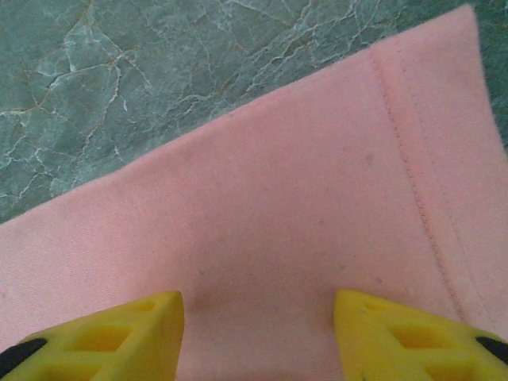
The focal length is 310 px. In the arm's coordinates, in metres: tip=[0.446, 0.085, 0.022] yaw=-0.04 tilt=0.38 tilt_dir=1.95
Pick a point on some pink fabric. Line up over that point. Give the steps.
Pink fabric: at (359, 178)
Going straight down, the gripper lands at: (260, 299)
Gap right in the image ≈ 0.027 m
Gap up in the image ≈ 0.038 m
Image right, in the arm's axes = (cos(yaw), sin(yaw)) = (cos(-0.04), sin(-0.04)) = (0.999, -0.040)
Image up, in the arm's axes = (-sin(yaw), cos(yaw)) = (0.040, 0.999)
Move = gap right × image right + gap up × image up = 0.027 × (0.999, -0.040) + 0.038 × (0.040, 0.999) = (0.028, 0.037) m
Goal = tip + move = (0.446, 0.085) + (0.028, 0.037) = (0.474, 0.122) m
Length of the move = √(0.028² + 0.037²) = 0.046 m
Lined up before moving (within 0.02 m)? 0.046 ≥ 0.02, so no
